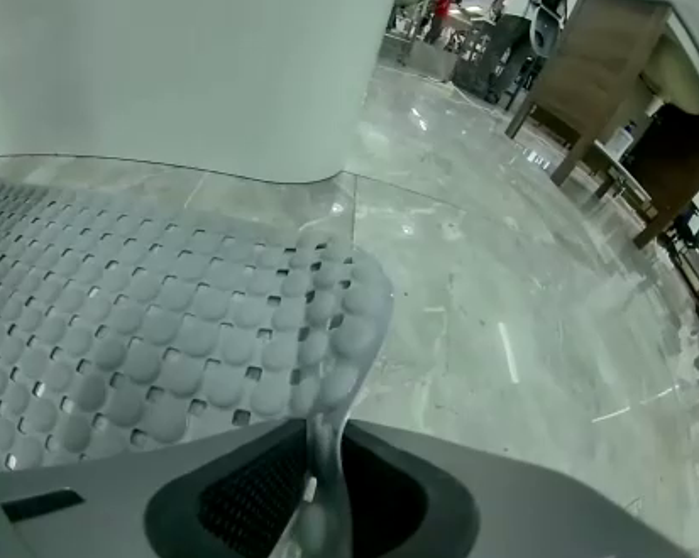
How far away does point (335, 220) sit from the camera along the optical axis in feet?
0.85

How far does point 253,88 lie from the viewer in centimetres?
20.2

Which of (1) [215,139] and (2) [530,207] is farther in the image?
(2) [530,207]

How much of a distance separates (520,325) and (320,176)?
27.6cm

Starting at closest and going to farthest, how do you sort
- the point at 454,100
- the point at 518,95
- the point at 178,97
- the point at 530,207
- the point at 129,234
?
the point at 129,234 < the point at 178,97 < the point at 530,207 < the point at 454,100 < the point at 518,95

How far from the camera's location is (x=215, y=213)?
0.22 meters

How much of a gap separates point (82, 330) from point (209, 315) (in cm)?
9.4

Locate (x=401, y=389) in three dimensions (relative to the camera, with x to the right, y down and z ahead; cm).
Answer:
(3.7, 7.6, 16.7)

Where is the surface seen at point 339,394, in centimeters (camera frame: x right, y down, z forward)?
(-0.5, 7.1, 14.8)

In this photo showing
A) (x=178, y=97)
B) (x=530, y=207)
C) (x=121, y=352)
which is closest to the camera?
(x=121, y=352)

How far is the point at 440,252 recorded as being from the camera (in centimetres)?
27.5

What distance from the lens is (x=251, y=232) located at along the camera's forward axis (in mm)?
213

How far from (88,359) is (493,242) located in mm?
433

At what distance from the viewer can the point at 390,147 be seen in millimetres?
426

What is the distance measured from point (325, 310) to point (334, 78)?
0.703 feet

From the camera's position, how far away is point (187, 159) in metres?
0.25

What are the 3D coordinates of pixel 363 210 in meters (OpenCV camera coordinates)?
(0.016, -0.076, 0.282)

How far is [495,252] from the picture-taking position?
12.38 inches

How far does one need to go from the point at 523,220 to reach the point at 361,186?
31.9 cm

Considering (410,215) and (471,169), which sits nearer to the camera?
(410,215)

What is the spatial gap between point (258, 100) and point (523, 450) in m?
0.39

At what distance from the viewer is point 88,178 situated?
20.3 centimetres

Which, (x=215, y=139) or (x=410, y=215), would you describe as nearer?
(x=215, y=139)
